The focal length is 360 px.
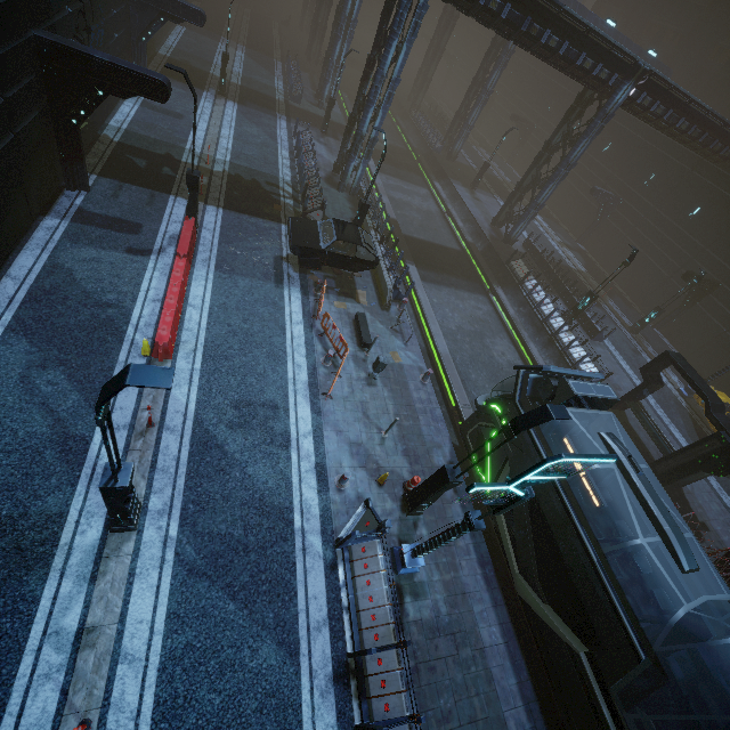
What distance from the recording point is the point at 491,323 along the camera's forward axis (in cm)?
2253

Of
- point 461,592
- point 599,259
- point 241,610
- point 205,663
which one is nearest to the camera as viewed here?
point 205,663

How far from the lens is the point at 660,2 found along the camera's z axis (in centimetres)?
4734

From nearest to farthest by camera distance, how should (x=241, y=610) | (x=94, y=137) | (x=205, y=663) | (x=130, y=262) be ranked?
1. (x=205, y=663)
2. (x=241, y=610)
3. (x=130, y=262)
4. (x=94, y=137)

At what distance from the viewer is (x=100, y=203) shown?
14625 mm

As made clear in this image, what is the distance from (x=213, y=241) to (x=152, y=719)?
15.2m

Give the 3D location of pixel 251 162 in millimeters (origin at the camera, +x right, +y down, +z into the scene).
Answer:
(-6700, -11952, 21547)

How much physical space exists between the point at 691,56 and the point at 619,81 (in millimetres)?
38585

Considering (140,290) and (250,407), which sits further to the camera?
(140,290)

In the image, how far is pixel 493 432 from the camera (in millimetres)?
12484

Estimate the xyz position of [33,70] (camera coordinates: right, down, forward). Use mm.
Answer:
(-10326, -9189, 11375)

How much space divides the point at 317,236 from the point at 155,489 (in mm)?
11257

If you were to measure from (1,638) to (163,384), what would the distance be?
642 cm

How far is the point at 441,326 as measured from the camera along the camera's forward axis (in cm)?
2027

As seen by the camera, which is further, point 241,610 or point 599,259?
point 599,259

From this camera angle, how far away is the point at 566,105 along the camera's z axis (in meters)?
41.1

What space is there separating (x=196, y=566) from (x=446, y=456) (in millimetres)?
8425

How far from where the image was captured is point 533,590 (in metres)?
10.1

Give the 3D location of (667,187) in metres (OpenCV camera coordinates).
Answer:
(25.38, -14.87, 30.59)

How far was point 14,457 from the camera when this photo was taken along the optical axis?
27.5 ft

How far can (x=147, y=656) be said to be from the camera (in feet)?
23.6

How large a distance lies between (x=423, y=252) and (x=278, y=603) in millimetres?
22095

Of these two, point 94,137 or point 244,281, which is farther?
point 94,137
